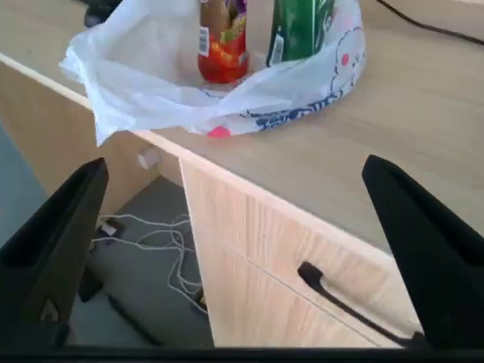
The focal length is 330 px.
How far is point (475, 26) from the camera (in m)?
0.48
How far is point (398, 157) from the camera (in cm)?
32.4
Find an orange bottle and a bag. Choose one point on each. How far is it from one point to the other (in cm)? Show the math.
Orange bottle: pixel (222, 61), depth ≈ 38.5 cm
Bag: pixel (130, 58), depth ≈ 38.1 cm
Gap in the image plane ≈ 10.6 cm
Depth gap = 38.5 − 38.1 = 0.4 cm
Total distance = √(gap in the image plane² + depth gap²) = √(10.6² + 0.4²) = 10.6 cm
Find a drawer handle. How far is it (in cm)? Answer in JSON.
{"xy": [310, 272], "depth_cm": 31.5}
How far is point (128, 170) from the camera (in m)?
1.45
